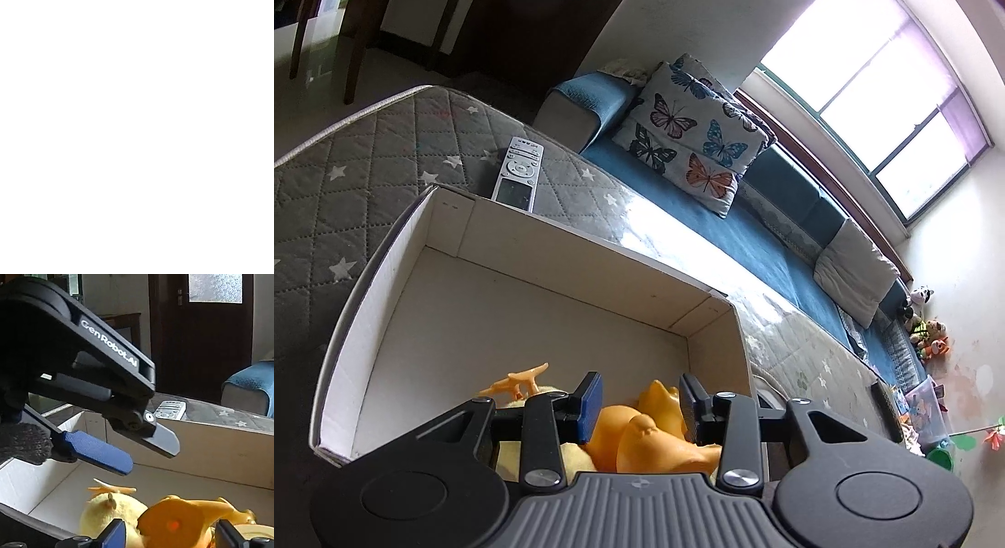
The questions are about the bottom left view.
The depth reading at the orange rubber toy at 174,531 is 0.2 meters.
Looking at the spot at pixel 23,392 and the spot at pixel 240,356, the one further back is the spot at pixel 240,356.
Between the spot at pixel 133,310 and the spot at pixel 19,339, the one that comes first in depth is the spot at pixel 19,339.
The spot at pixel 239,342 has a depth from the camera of 2.1 meters.
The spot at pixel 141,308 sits 2.4 meters from the camera.
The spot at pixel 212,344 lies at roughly 2.3 meters from the camera.
